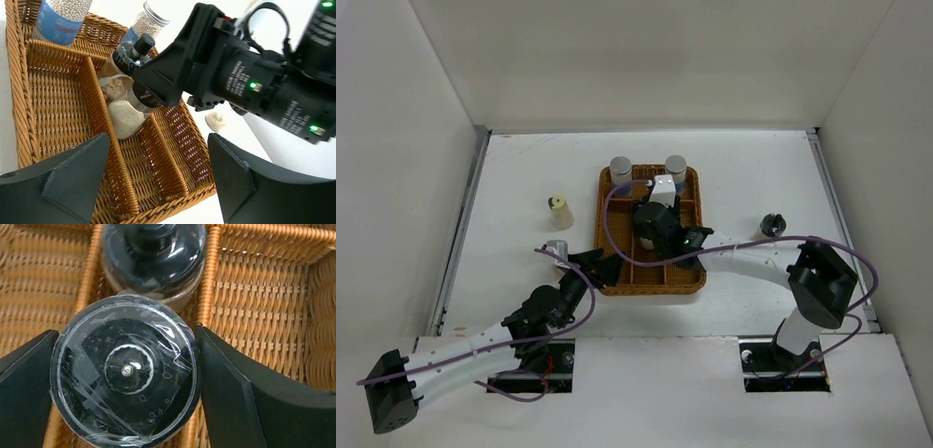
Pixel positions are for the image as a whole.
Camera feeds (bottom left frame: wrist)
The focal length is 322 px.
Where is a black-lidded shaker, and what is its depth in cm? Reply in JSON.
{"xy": [123, 380], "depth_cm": 12.8}
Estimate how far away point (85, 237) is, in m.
0.29
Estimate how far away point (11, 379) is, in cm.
9.3
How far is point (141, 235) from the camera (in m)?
0.14
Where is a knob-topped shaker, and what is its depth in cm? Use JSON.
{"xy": [152, 248], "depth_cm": 15.1}
